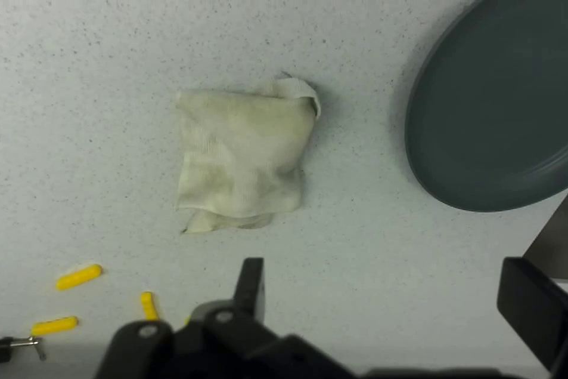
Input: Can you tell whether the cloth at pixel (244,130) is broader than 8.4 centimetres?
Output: yep
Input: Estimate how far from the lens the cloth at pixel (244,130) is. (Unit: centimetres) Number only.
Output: 41.1
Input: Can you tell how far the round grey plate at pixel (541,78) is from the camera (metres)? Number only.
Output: 0.414
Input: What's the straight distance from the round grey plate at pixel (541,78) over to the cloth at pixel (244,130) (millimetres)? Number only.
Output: 285
